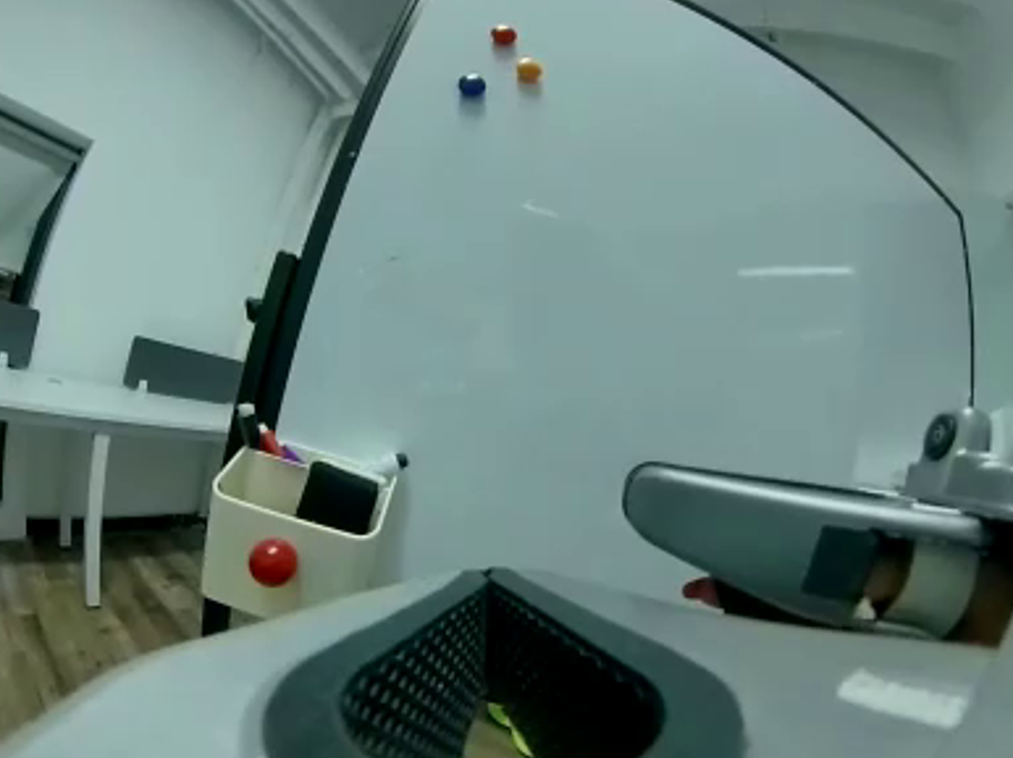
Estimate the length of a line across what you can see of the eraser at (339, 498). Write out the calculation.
Real size ≈ 5.1 cm
Edge pixels: (304, 488), (375, 509)
Apparent size = sqrt((375 - 304)^2 + (509 - 488)^2) = 74 px
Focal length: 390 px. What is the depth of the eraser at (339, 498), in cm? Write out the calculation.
Distance from the camera = focal length * real size / apparent size = 390 * 5.1 / 74 = 26.9 cm
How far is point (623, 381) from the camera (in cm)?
36.8
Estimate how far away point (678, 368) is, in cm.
37.7
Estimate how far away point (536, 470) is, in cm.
35.6
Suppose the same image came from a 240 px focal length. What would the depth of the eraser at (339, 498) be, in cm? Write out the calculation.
Distance from the camera = focal length * real size / apparent size = 240 * 5.1 / 74 = 16.5 cm
